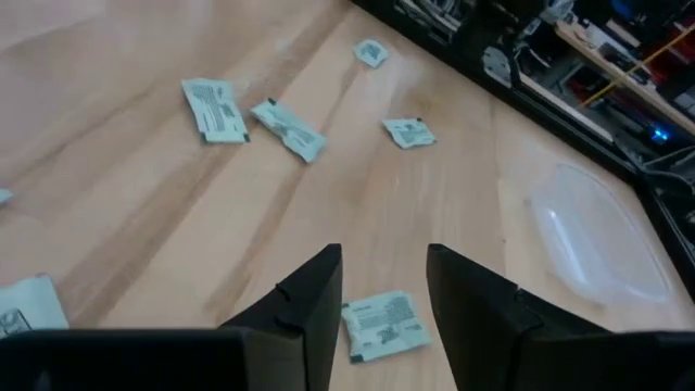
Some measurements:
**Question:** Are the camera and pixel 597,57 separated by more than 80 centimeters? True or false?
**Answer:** true

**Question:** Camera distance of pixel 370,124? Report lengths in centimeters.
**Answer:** 33.5

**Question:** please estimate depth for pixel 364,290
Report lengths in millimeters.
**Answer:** 221

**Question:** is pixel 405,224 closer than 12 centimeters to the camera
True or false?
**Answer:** false

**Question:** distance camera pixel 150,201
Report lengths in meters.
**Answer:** 0.191

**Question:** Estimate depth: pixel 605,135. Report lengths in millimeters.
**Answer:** 639

